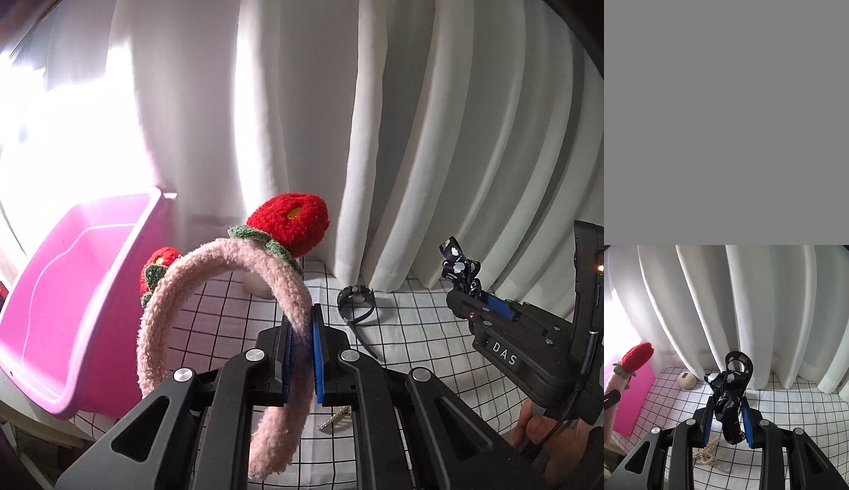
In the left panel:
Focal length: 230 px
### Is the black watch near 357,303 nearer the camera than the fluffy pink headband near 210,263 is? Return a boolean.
false

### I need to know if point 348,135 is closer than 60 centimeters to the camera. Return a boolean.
true

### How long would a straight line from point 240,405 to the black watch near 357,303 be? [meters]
0.395

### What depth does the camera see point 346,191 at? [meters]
0.318

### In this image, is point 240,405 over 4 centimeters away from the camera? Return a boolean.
true

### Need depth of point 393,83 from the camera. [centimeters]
23.0

